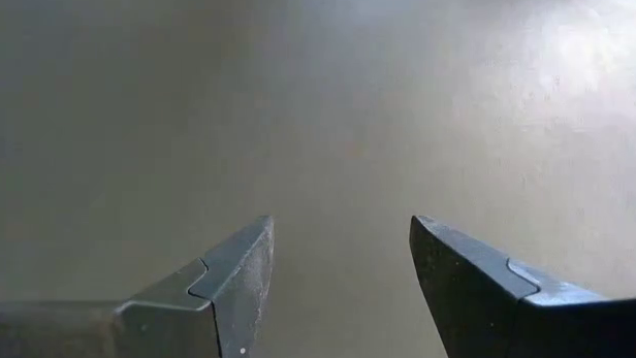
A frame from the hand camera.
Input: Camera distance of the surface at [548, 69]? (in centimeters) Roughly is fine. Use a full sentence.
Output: The surface at [548, 69] has a depth from the camera of 27 centimeters.
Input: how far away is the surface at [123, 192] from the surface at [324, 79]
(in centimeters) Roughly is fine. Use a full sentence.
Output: The vector from the surface at [324, 79] to the surface at [123, 192] has a length of 14 centimeters.
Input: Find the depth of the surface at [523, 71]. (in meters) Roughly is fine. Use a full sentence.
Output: The distance from the camera to the surface at [523, 71] is 0.27 meters.
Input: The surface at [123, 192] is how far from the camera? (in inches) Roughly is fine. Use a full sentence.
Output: The range from the camera to the surface at [123, 192] is 7 inches.
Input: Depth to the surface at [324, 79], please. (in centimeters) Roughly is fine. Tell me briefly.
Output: The surface at [324, 79] is at a depth of 23 centimeters.
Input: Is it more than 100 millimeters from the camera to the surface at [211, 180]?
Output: yes
